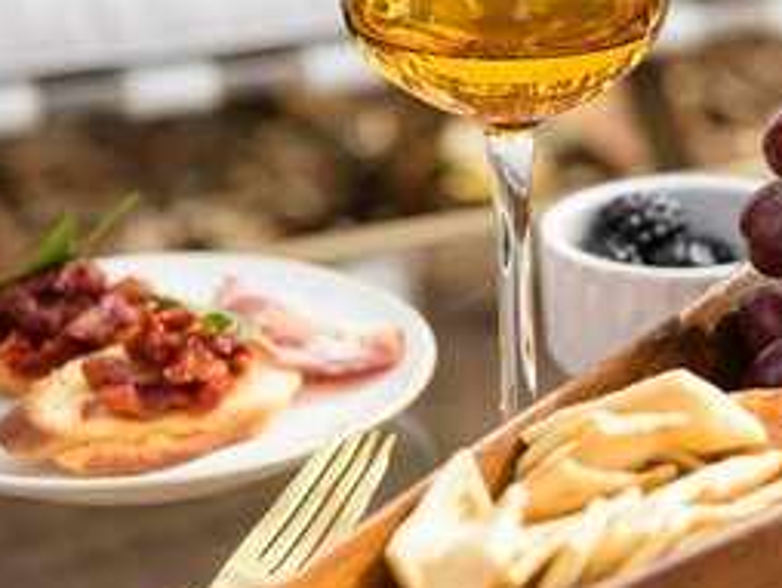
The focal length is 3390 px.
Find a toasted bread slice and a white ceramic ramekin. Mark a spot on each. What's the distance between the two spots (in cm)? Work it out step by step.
Toasted bread slice: at (137, 438), depth ≈ 92.9 cm
White ceramic ramekin: at (623, 287), depth ≈ 98.9 cm
Difference in the image plane ≈ 13.7 cm
Depth difference = 98.9 − 92.9 = 6.0 cm
Distance = √(difference in the image plane² + depth difference²) = √(13.7² + 6.0²) = 15.0 cm
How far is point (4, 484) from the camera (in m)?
0.913
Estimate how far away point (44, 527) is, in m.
0.946
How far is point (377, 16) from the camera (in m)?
0.886
